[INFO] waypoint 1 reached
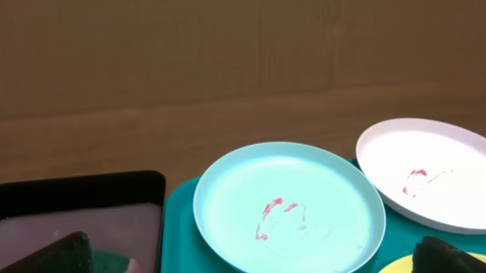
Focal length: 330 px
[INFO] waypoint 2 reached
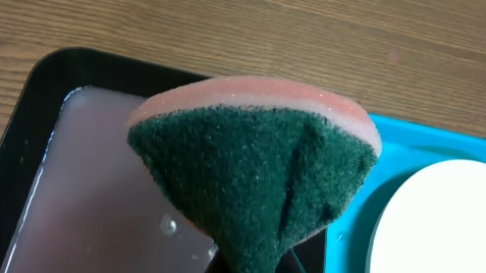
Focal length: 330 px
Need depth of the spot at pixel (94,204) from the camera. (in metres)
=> 0.214 m.
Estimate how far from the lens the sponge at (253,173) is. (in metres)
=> Depth: 0.067 m.
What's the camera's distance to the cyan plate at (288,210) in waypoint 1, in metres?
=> Maybe 0.335 m.
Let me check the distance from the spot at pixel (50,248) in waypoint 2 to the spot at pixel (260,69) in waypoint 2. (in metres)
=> 0.192 m or so.
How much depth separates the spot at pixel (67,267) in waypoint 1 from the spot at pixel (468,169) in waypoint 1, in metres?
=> It's 0.295 m farther away.
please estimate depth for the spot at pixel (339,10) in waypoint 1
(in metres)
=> The camera is 0.591 m from the spot at pixel (339,10) in waypoint 1.
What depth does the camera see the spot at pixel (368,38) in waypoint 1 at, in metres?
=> I'd say 0.619 m.
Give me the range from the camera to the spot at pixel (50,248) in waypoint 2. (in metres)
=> The depth is 0.201 m.
